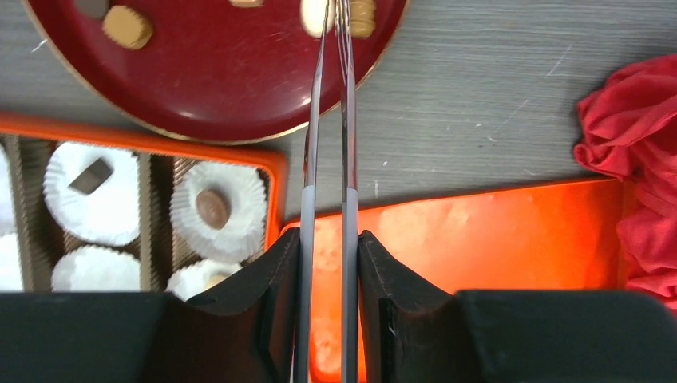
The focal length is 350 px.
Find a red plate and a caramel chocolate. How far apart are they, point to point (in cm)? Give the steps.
Red plate: pixel (212, 85), depth ≈ 29.2 cm
Caramel chocolate: pixel (95, 175), depth ≈ 29.0 cm
Offset in the image plane ≈ 12.5 cm
Depth offset = 29.2 - 29.0 = 0.2 cm
Distance = √(offset in the image plane² + depth offset²) = √(12.5² + 0.2²) = 12.5 cm
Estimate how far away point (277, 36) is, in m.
0.28
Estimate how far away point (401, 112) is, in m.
0.30
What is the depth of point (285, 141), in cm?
30.8
